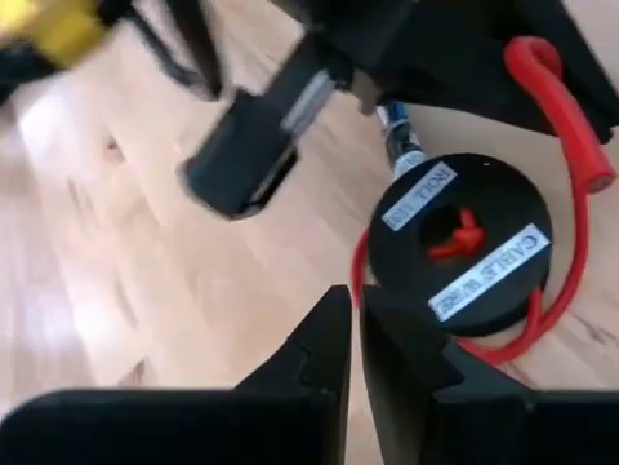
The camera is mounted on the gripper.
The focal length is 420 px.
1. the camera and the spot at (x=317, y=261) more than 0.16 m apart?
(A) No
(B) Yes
B
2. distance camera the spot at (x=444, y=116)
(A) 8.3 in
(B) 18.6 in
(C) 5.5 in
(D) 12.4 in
A
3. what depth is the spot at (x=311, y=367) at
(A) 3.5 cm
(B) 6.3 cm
B
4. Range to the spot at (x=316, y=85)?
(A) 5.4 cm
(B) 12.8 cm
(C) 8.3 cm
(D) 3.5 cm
B
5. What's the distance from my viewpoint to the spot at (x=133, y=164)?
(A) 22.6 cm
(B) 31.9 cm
B
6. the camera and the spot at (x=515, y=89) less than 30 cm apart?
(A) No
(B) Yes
B
